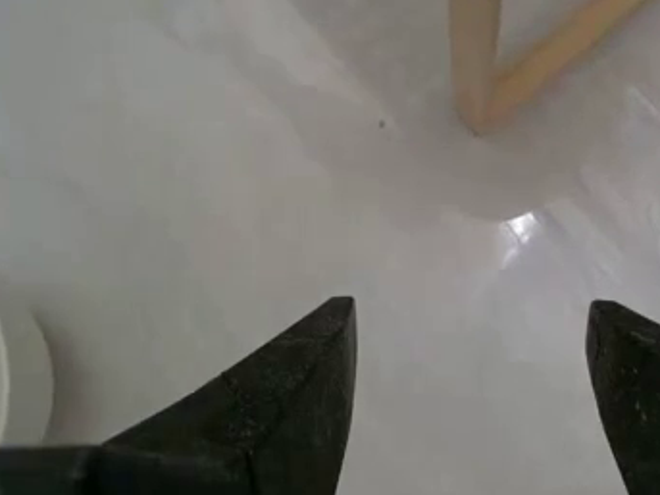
**Question:** 20 mm — is the point at column 195, row 465 closer than that to the camera?
[A] Yes
[B] No
**Answer:** B

**Question:** Give me the difference in range between the point at column 149, row 87 and the point at column 383, row 386, the first being farther.
[A] 21 mm
[B] 80 mm
[C] 41 mm
[D] 155 mm
**Answer:** B

**Question:** More than 660 mm between the camera and the point at column 43, row 72?
[A] No
[B] Yes
**Answer:** A

**Question:** Kindly provide the distance between the point at column 287, row 382 and the point at column 43, row 72.
[A] 396 mm
[B] 748 mm
[C] 210 mm
[D] 111 mm
**Answer:** A

**Question:** How much farther than the point at column 647, row 384 is the point at column 514, row 355 from the camera?
[A] 148 mm
[B] 214 mm
[C] 103 mm
[D] 71 mm
**Answer:** B

**Question:** Give me the depth of the point at column 287, row 382.
[A] 244 mm
[B] 111 mm
[C] 74 mm
[D] 164 mm
**Answer:** C

**Question:** How much distance lies between the point at column 647, row 384 and the point at column 514, row 355, point to point?
[A] 221 mm
[B] 103 mm
[C] 48 mm
[D] 22 mm
**Answer:** A

